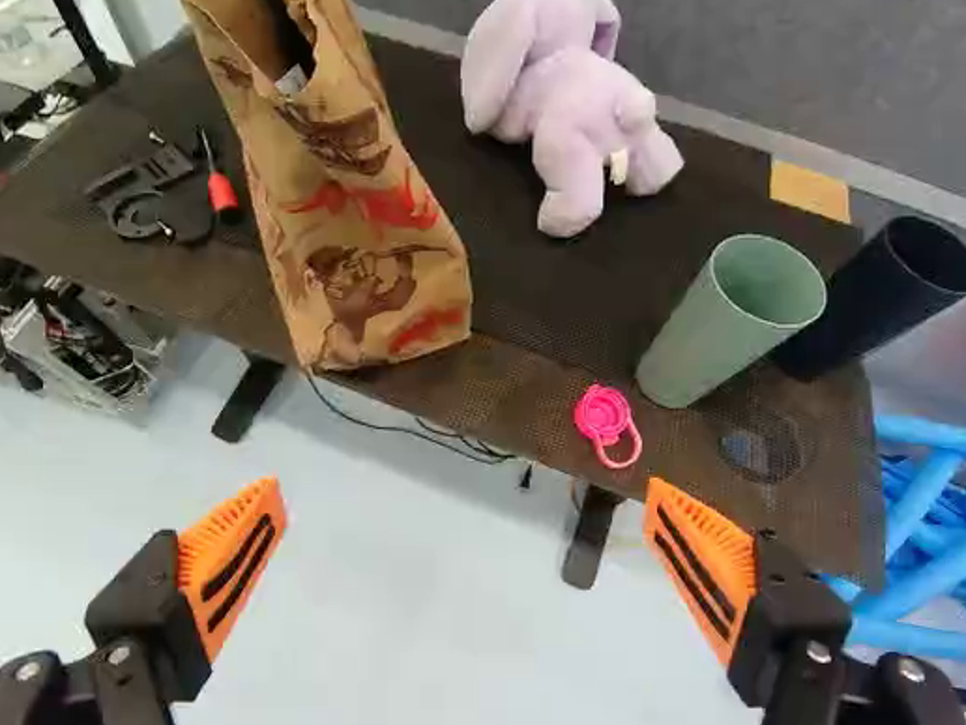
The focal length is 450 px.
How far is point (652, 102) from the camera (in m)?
0.494
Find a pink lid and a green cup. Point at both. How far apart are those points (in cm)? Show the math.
Pink lid: pixel (603, 416), depth ≈ 45.6 cm
Green cup: pixel (732, 319), depth ≈ 34.6 cm
Gap across the image ≈ 10.4 cm
Depth gap = 45.6 − 34.6 = 11.0 cm
Straight-line distance = √(gap across the image² + depth gap²) = √(10.4² + 11.0²) = 15.1 cm
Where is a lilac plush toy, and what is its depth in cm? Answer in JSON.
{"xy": [571, 87], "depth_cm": 51.7}
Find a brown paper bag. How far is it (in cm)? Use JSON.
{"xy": [364, 208], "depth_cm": 27.4}
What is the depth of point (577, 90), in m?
0.513
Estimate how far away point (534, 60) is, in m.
0.539
